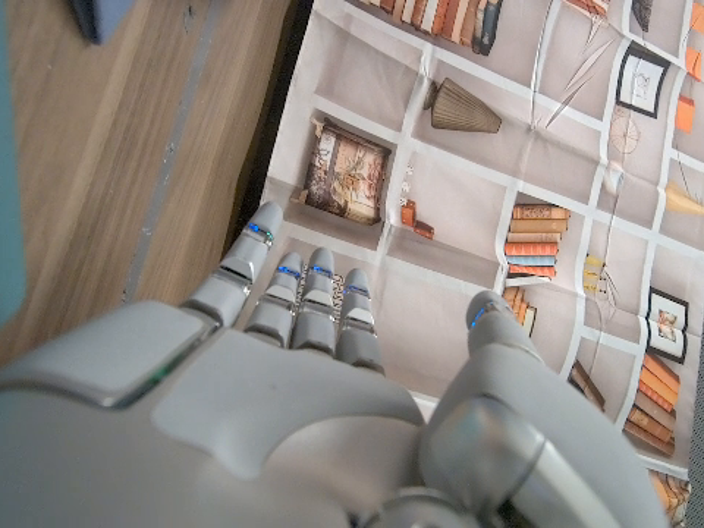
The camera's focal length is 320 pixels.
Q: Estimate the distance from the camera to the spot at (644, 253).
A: 57.6 cm
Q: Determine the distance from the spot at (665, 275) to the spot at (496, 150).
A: 39.3 cm
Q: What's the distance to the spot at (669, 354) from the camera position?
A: 56.4 cm
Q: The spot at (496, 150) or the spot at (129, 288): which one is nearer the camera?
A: The spot at (129, 288)
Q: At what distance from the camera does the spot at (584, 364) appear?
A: 53.6 cm
